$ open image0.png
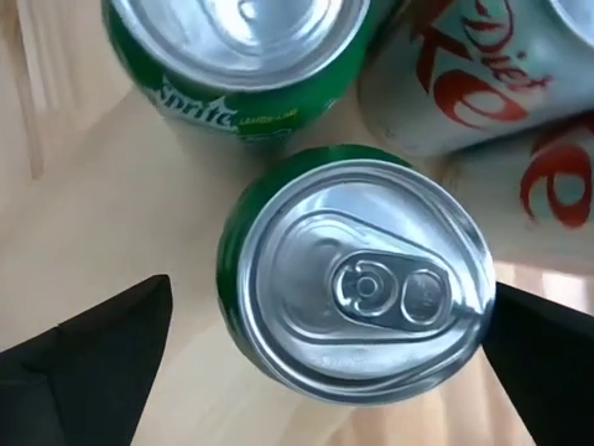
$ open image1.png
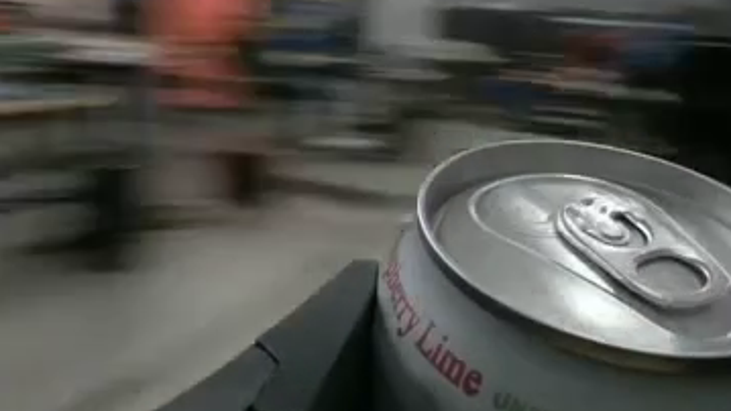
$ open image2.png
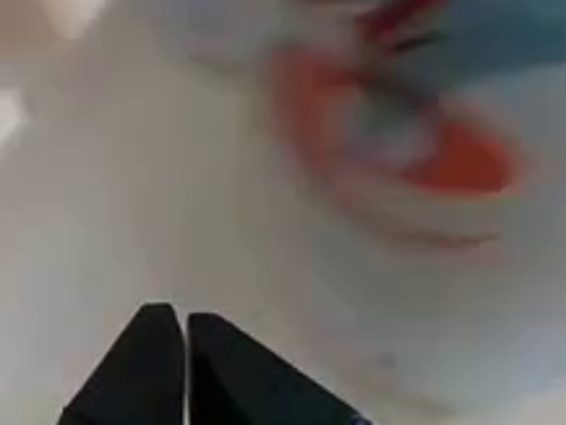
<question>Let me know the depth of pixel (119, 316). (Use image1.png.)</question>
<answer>316.4 cm</answer>
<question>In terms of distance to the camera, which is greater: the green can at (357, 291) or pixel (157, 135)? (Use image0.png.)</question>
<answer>pixel (157, 135)</answer>
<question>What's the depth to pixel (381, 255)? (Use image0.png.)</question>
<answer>8.8 cm</answer>
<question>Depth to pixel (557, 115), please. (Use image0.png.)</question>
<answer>12.1 cm</answer>
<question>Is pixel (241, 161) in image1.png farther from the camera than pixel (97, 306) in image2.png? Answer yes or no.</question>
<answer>yes</answer>
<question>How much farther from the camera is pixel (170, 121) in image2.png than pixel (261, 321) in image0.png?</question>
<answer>10.2 cm</answer>
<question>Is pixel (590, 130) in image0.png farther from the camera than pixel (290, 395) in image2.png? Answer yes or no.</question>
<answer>yes</answer>
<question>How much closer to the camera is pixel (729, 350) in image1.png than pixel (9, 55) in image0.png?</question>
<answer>24.4 cm</answer>
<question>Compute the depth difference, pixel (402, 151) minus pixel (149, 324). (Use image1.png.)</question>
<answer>264.3 cm</answer>
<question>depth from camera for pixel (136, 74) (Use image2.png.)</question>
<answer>19.4 cm</answer>
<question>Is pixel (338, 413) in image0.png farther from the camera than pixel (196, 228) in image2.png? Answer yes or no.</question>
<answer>yes</answer>
